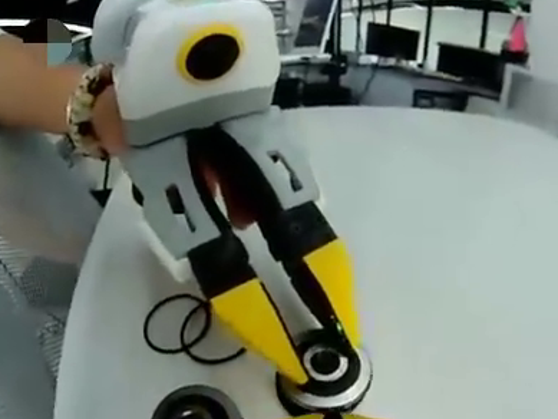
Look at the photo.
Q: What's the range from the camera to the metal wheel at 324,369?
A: about 4.5 inches
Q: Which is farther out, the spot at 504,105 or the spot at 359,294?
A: the spot at 504,105
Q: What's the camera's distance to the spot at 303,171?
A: about 5.7 inches
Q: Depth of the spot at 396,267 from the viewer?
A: about 7.7 inches
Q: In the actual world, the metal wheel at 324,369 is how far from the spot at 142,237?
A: about 7.7 inches
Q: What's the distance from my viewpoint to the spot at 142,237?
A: about 9.6 inches
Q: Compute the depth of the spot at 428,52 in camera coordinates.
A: about 131.9 inches
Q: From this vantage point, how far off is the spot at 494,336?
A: about 5.3 inches
